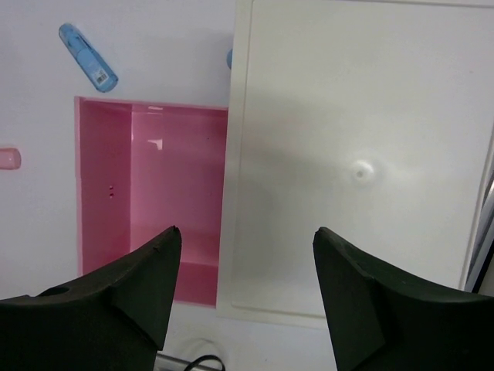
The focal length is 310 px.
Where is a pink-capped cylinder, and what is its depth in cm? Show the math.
Location: (9, 154)
Opposite edges: (10, 148), (10, 169)
Size in the image = 169 - 148 = 21 px
Actual size ≈ 2.7 cm
Distance from the camera = focal length * actual size / size in the image = 310 * 2.7 / 21 = 39.9 cm
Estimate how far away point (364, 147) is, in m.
0.20
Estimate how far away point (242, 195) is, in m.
0.21
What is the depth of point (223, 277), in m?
0.22
